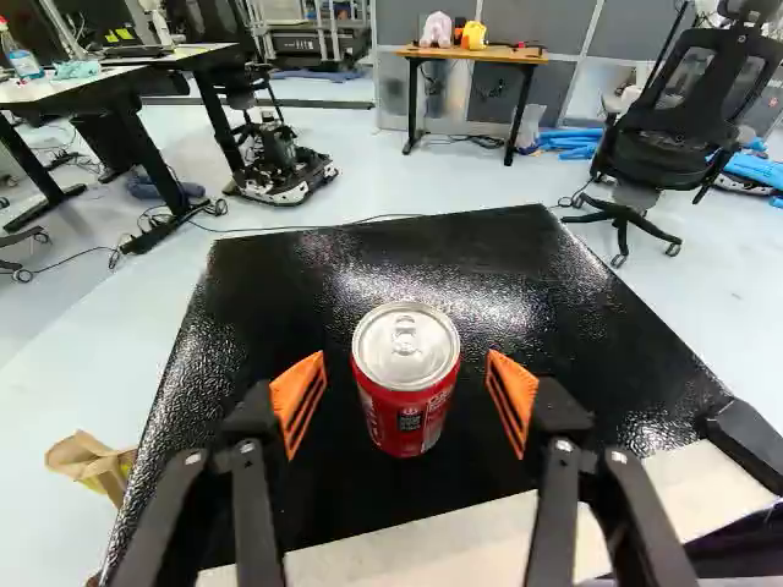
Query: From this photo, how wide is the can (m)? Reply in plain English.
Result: To grasp the can, the gripper must open about 0.048 meters.
